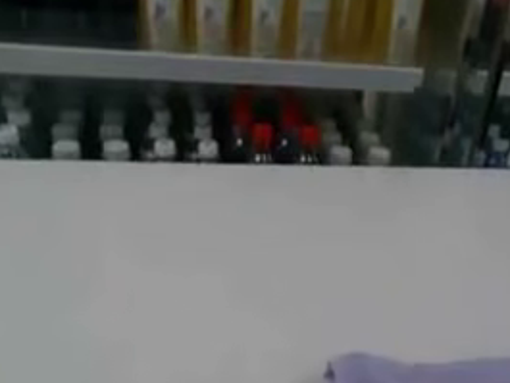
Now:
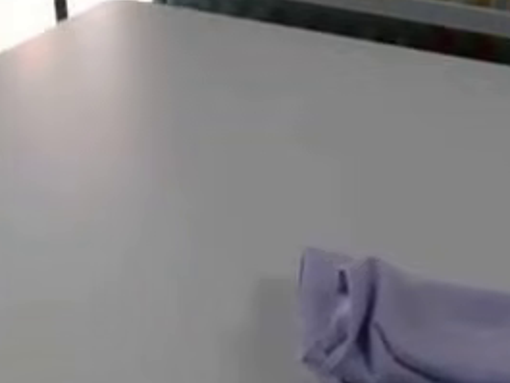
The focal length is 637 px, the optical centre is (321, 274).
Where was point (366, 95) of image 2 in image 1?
[277, 266]
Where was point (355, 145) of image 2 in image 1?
[314, 374]
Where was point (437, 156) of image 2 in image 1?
[420, 358]
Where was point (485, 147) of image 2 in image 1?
[460, 319]
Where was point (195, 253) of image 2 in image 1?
out of view
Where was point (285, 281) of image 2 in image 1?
out of view
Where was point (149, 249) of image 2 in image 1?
out of view
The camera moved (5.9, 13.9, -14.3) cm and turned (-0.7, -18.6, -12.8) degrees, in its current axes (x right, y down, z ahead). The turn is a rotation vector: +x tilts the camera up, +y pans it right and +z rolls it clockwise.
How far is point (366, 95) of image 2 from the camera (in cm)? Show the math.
Same point in image 1: (277, 266)
Lens distortion: small
With the camera's turn undone = (277, 266) rotated by (0.7, 18.6, 12.8) degrees = (490, 272)
Shift in y = 272 − 95 = 177 px
Pixels from centre = 272 − 274 = -2 px
Depth = (focal length × move down − pixels from centre × move ahead) / shift = (637 × 13.9 − (-2) × (-14.3)) / 177 = (8854.3 − 28.6) / 177 = 8825.7 / 177 = 49.9 cm
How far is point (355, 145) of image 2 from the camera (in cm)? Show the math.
Same point in image 1: (314, 374)
Lens distortion: small
With the camera's turn undone = (314, 374) rotated by (0.7, 18.6, 12.8) degrees = (503, 390)
Shift in y = 390 − 145 = 245 px
Pixels from centre = 390 − 274 = 116 px
Depth = (focal length × move down − pixels from centre × move ahead) / shift = (637 × 13.9 − 116 × (-14.3)) / 245 = (8854.3 − (-1658.8)) / 245 = 10513.1 / 245 = 42.9 cm
